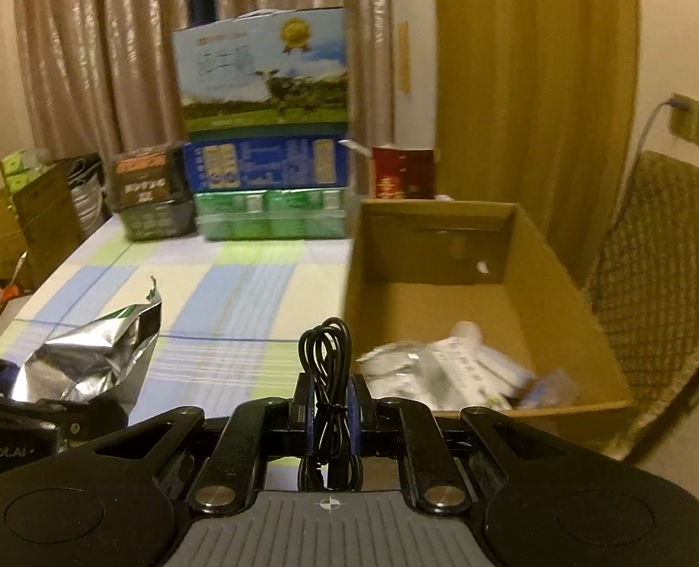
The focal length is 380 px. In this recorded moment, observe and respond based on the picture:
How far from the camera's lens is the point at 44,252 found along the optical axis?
1.094 m

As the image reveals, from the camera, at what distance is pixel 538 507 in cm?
5.0

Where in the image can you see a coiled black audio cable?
[328,373]

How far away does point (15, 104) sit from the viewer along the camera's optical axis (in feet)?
4.352

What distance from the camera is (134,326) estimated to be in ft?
0.583

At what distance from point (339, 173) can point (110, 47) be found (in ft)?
4.846

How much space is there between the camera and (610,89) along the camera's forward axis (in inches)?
26.19

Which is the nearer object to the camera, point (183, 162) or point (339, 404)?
point (339, 404)

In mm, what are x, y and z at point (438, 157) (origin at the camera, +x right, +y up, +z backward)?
(190, 266, -789)

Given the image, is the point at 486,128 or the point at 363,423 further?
the point at 486,128

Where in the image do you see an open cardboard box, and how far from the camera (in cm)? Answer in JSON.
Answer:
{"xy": [561, 275], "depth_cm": 34.4}

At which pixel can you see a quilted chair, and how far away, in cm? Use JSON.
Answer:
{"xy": [665, 305], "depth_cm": 56.6}

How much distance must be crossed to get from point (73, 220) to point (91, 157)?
0.345 metres

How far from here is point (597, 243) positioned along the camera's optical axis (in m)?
0.892

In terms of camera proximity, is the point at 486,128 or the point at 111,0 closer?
the point at 486,128

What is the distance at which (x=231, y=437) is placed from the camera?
0.238ft

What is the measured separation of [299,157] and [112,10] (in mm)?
1460

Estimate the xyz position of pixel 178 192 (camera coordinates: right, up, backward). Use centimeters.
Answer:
(-31.0, 16.8, -65.3)

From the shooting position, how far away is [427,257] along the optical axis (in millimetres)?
529

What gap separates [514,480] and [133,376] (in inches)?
7.38
